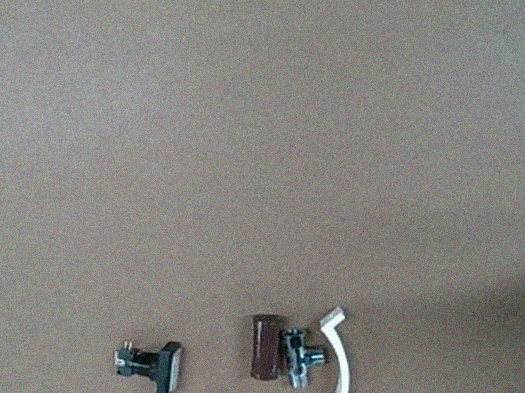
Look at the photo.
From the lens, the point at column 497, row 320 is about 66.2 cm away.
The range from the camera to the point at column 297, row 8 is 63.4 cm.
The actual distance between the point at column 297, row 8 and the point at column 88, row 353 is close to 40.5 cm.
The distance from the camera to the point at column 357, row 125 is 64.4 cm.
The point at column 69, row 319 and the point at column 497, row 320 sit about 43.8 cm from each other.
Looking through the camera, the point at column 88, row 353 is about 65.6 cm away.
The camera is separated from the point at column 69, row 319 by 65.3 cm.
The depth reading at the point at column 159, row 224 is 64.7 cm.
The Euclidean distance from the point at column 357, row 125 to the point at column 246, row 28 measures 14.3 cm.
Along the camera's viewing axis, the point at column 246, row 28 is 63.4 cm out.
